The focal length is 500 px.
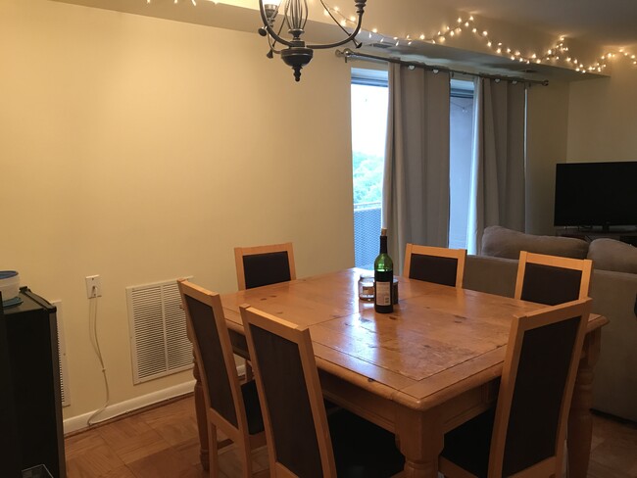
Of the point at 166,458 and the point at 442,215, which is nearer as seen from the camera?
the point at 166,458

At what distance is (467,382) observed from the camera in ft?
4.48

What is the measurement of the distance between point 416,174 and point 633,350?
2.22m

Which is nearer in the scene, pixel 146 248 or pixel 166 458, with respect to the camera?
pixel 166 458

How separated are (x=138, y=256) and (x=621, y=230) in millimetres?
4755

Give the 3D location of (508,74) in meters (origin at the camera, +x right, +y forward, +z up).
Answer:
(1.98, 5.27, 1.71)

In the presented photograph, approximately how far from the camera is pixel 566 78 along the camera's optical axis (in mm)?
5676

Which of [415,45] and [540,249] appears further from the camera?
[415,45]

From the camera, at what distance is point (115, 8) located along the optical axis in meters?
2.71

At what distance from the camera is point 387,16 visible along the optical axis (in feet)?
11.4

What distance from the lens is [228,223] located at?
3.29m

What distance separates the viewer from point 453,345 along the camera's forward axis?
1.62 meters

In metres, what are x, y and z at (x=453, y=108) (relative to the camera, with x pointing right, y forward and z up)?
(1.37, 5.14, 1.33)

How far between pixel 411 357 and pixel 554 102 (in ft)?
17.1

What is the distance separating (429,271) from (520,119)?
3.29 meters

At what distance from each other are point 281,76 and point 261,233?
3.55 feet

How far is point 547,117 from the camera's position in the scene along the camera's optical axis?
18.7ft

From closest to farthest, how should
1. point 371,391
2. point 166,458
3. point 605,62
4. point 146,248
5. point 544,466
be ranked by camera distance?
point 371,391
point 544,466
point 166,458
point 146,248
point 605,62

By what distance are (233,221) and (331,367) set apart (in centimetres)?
198

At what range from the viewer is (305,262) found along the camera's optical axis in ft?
12.2

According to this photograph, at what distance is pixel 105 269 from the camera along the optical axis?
111 inches

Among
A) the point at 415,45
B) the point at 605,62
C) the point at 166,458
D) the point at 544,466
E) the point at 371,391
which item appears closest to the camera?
the point at 371,391

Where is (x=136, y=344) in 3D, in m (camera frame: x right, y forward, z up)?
(-1.07, 2.97, -0.62)
